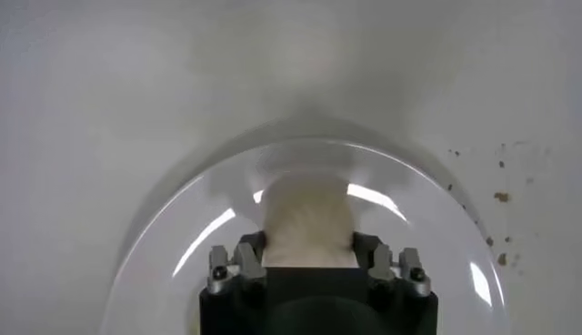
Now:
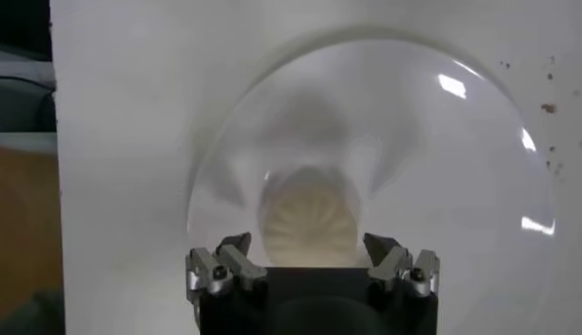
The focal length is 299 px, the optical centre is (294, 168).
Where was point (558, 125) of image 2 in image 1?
[513, 214]
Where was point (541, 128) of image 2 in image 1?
[496, 218]
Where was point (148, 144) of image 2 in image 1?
[74, 242]
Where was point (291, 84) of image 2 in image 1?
[222, 183]
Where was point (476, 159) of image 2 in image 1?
[426, 255]
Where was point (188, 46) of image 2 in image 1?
[119, 139]
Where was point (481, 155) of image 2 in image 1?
[431, 250]
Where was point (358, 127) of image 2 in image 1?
hidden
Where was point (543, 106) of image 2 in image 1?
[496, 195]
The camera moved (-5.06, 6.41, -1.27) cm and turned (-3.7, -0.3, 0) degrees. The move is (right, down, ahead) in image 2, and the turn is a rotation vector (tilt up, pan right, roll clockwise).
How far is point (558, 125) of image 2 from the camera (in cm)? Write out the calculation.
Match in image 1: (513, 214)
Lens distortion: small
Corrected for the turn = (513, 214) rotated by (3.7, 0.3, 0) degrees = (514, 195)
Parallax in y = 195 − 125 = 70 px
Pixels from centre = 195 − 168 = 27 px
Depth = (focal length × move down − pixels from centre × move ahead) / parallax = (299 × 6.41 − 27 × (-1.27)) / 70 = (1916.59 − (-34.29)) / 70 = 1950.88 / 70 = 27.9 cm
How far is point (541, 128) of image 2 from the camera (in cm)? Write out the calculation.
Match in image 1: (496, 218)
Lens distortion: small
Corrected for the turn = (496, 218) rotated by (3.7, 0.3, 0) degrees = (497, 198)
Parallax in y = 198 − 128 = 70 px
Pixels from centre = 198 − 168 = 30 px
Depth = (focal length × move down − pixels from centre × move ahead) / parallax = (299 × 6.41 − 30 × (-1.27)) / 70 = (1916.59 − (-38.1)) / 70 = 1954.69 / 70 = 27.9 cm
